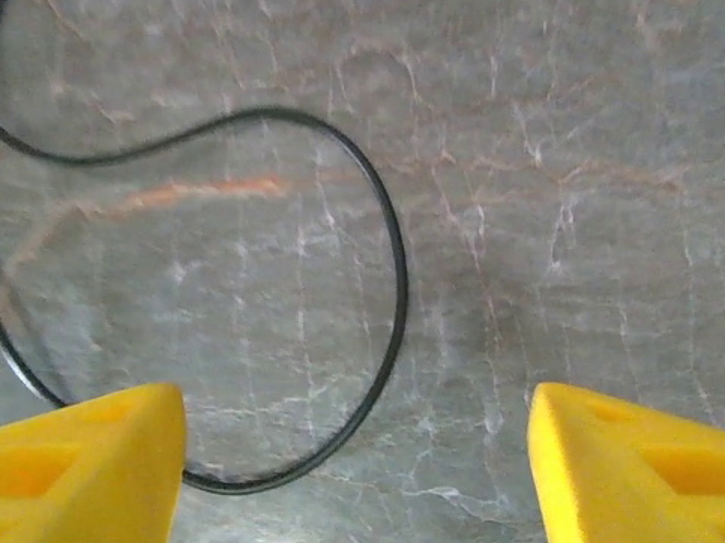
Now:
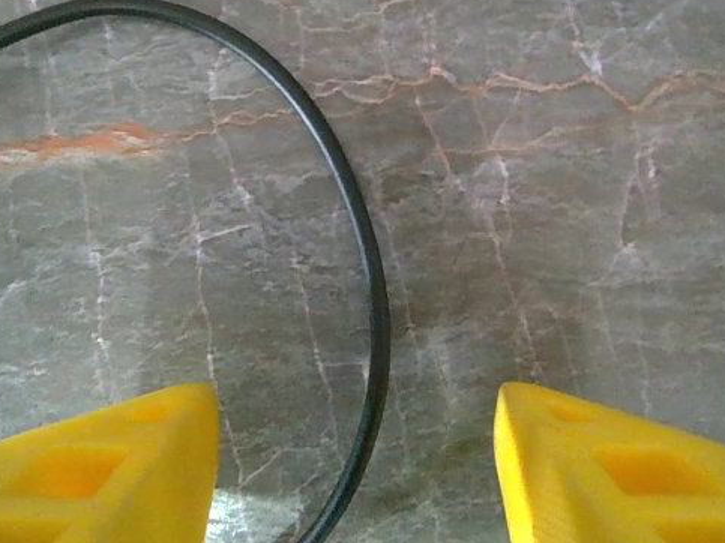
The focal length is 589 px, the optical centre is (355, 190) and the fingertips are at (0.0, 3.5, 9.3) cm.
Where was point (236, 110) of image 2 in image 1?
[330, 172]
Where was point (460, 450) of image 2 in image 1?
[447, 385]
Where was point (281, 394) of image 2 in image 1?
[340, 340]
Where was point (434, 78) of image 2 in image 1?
[443, 160]
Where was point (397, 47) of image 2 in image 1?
[423, 141]
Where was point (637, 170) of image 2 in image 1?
[561, 217]
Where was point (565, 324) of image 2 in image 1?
[516, 309]
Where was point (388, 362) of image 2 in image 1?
[404, 324]
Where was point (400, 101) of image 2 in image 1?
[423, 171]
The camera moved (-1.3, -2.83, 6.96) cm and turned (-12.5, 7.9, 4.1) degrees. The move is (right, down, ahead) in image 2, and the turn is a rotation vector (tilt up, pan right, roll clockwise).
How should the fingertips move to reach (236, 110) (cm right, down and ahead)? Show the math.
In image 1: (330, 172)
Lens distortion: small
Without the rotation = (330, 172) rotated by (12.5, -7.9, -4.1) degrees = (239, 44)
Shift in y = 44 − 110 = -66 px
Pixels from centre = 44 − 190 = -146 px
Depth = (focal length × move down − pixels from centre × move ahead) / shift = (589 × (-2.83) − (-146) × 6.96) / (-66) = (-1666.87 − (-1016.16)) / (-66) = -650.71 / (-66) = 9.9 cm
Right of the camera = (x − centre x) × depth / focal length = (236 − 355) × 9.9 / 589 = -2.0 cm
Down from the camera = (y − centre y) × depth / focal length = (110 − 190) × 9.9 / 589 = -1.3 cm
Offset = (right, down, depth) − fingertips = (-2.0, -1.3, 9.9) − (0.0, 3.5, 9.3) = (-2.0, -4.8, 0.6) cm
Between the fingers? no
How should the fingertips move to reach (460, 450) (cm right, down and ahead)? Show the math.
In image 1: (447, 385)
Lens distortion: small
Without the rotation = (447, 385) rotated by (12.5, -7.9, -4.1) degrees = (371, 245)
Shift in y = 245 − 450 = -205 px
Pixels from centre = 245 − 190 = 55 px
Depth = (focal length × move down − pixels from centre × move ahead) / shift = (589 × (-2.83) − 55 × 6.96) / (-205) = (-1666.87 − 382.8) / (-205) = -2049.67 / (-205) = 10.0 cm
Right of the camera = (x − centre x) × depth / focal length = (460 − 355) × 10.0 / 589 = 1.8 cm
Down from the camera = (y − centre y) × depth / focal length = (450 − 190) × 10.0 / 589 = 4.4 cm
Offset = (right, down, depth) − fingertips = (1.8, 4.4, 10.0) − (0.0, 3.5, 9.3) = (1.8, 0.9, 0.7) cm
Between the fingers? maybe
